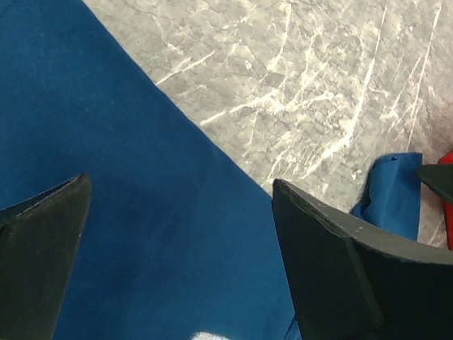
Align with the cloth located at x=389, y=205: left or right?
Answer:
right
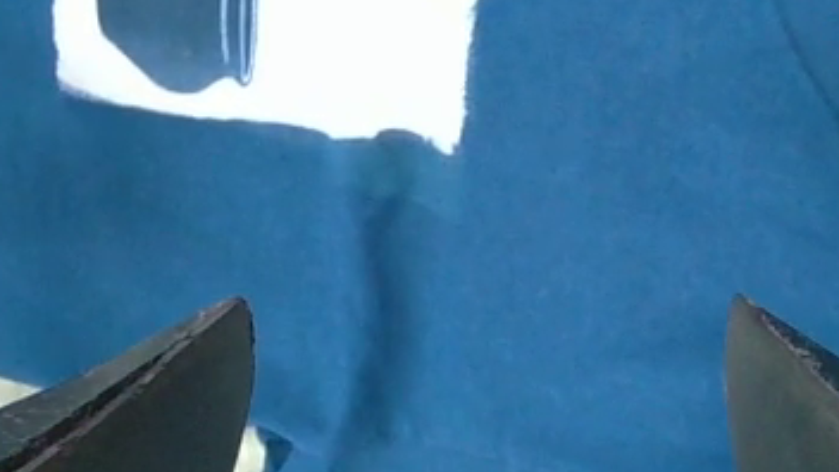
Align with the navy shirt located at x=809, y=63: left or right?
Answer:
right
